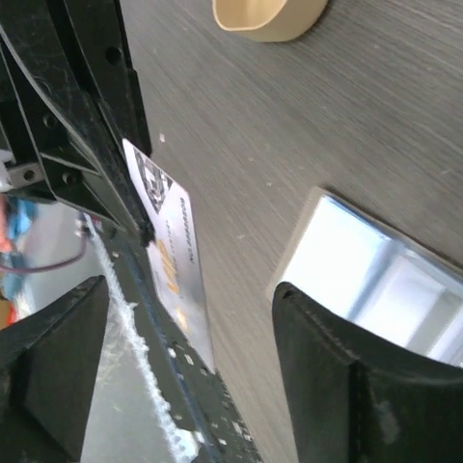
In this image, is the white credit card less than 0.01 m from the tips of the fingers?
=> nope
